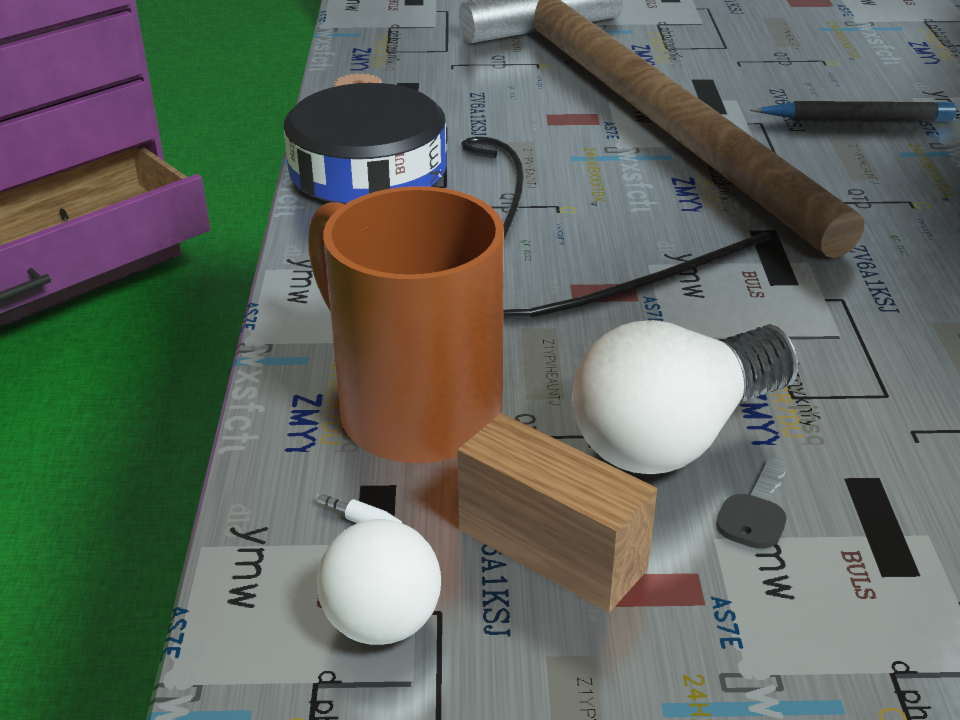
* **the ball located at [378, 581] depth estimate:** 37 centimeters
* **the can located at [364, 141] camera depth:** 60 centimeters
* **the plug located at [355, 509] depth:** 43 centimeters
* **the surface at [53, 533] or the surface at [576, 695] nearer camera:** the surface at [576, 695]
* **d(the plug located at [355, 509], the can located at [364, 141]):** 24 centimeters
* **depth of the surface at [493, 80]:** 75 centimeters
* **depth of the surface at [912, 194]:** 63 centimeters
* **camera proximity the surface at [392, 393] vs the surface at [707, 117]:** the surface at [392, 393]
